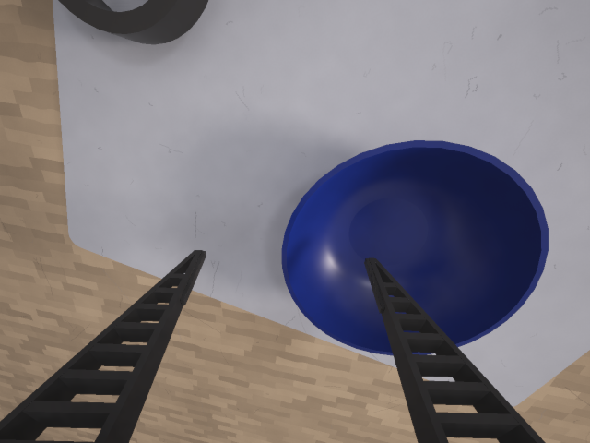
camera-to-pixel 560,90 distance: 13.7 centimetres.
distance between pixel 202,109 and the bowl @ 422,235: 17.5 centimetres.
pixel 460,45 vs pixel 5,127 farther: Pixel 5,127.
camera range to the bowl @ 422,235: 17.8 centimetres.
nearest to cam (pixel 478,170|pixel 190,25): Pixel 478,170.
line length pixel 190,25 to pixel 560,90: 21.2 centimetres.
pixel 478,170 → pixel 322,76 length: 10.1 centimetres.
